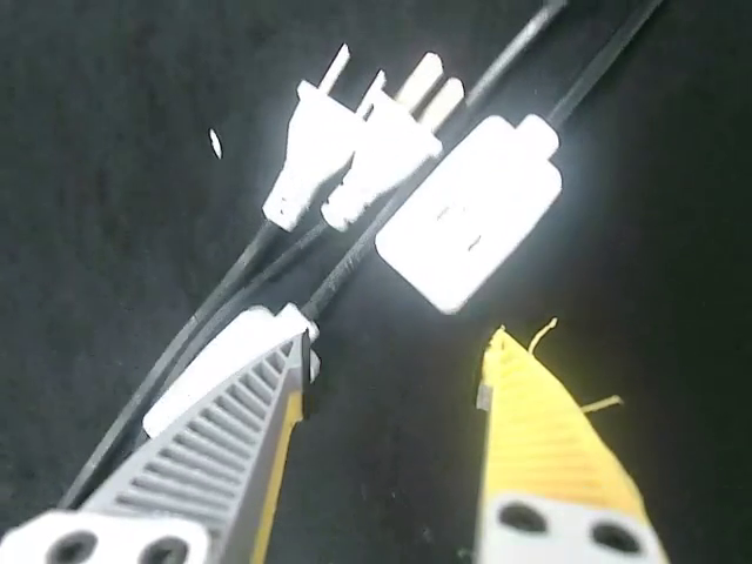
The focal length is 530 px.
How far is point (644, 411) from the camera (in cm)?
15.7
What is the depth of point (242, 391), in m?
0.104
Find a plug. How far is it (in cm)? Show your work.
Location: (324, 129)
Opposite edges: (289, 125), (351, 153)
Size in pixels = sqrt((351 - 289)^2 + (153 - 125)^2) = 68 px
True size ≈ 1.9 cm
Depth = focal length * true size / size in pixels = 530 * 1.9 / 68 = 14.8 cm
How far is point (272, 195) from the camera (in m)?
0.152
